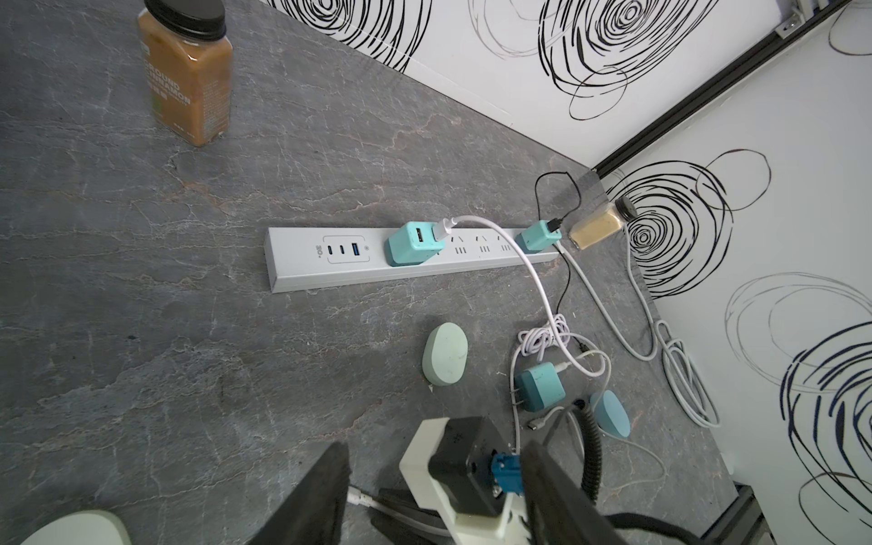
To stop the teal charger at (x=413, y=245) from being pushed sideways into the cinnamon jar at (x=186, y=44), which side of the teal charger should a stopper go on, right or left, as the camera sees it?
left
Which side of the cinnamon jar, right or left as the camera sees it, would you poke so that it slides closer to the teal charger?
left
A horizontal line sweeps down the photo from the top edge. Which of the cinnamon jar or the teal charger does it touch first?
the cinnamon jar
